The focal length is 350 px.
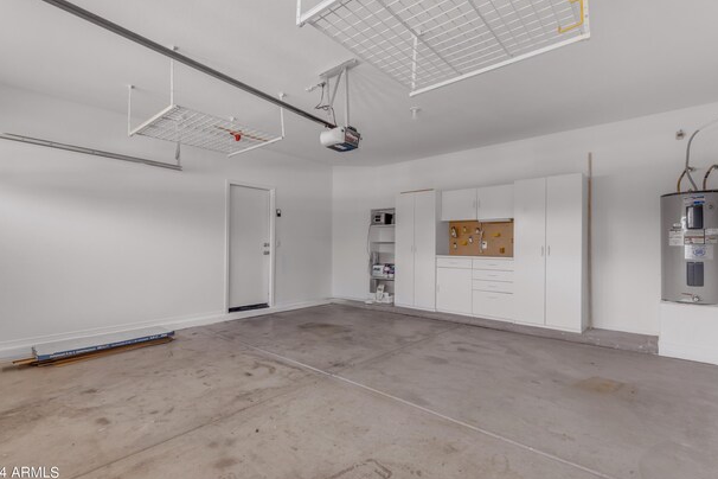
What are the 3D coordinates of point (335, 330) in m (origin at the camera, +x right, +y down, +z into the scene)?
(-0.32, 1.26, 4.78)

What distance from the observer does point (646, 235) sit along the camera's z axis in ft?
13.9

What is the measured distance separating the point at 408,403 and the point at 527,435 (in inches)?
31.8

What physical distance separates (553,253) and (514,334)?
1.18 m

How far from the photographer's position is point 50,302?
371cm

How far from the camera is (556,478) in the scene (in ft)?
5.88

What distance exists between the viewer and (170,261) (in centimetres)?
466

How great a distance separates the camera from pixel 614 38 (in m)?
2.70

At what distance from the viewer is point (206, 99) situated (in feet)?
12.4

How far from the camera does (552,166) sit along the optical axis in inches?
196

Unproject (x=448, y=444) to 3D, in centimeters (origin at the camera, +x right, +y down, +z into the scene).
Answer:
(54, 123, 208)

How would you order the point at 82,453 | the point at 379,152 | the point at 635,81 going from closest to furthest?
the point at 82,453
the point at 635,81
the point at 379,152

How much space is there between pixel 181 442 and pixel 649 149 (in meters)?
5.60

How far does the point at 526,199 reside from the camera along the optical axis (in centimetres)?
482

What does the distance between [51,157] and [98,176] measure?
17.8 inches

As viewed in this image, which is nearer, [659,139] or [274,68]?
[274,68]

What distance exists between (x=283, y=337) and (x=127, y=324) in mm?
1948

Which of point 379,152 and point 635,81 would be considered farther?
point 379,152

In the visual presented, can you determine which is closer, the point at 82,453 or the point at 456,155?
the point at 82,453

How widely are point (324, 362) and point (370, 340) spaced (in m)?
0.93

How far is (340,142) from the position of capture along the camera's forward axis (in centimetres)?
315

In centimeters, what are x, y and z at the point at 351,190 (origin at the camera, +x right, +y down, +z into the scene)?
(-16, -101, 709)

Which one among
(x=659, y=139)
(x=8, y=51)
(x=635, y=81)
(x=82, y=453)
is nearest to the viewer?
(x=82, y=453)
